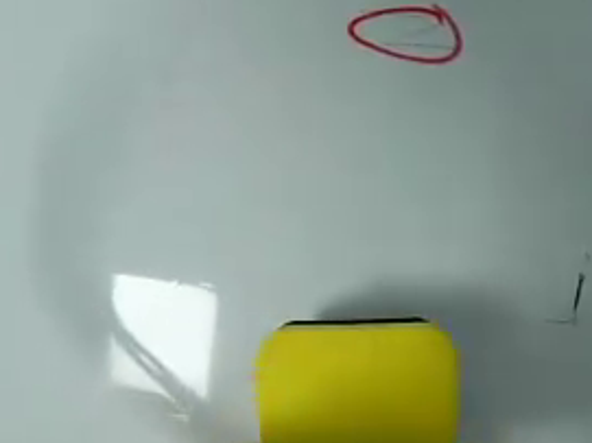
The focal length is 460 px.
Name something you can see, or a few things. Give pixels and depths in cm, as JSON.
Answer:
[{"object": "whiteboard", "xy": [88, 114], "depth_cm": 17.2}]

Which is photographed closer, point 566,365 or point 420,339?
point 420,339

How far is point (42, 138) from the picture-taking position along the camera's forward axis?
0.17m

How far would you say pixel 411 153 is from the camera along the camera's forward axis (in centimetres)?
14.6

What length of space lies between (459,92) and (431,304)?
7.2cm

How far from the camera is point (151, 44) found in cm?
16.9

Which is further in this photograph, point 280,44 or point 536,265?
point 280,44

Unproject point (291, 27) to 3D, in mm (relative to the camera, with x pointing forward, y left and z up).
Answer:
(159, 3, 71)

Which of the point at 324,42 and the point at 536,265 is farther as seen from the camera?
the point at 324,42

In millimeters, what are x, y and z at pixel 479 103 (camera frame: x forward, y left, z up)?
(144, -61, 41)

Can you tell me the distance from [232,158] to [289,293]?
0.05 metres

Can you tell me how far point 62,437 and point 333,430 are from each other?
136mm

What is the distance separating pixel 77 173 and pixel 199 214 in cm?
5.8

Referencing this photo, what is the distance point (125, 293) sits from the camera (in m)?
0.16

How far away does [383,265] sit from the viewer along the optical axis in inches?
5.70

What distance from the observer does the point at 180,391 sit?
0.15 meters

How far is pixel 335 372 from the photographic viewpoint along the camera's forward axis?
0.315ft

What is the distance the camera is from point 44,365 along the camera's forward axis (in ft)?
0.55
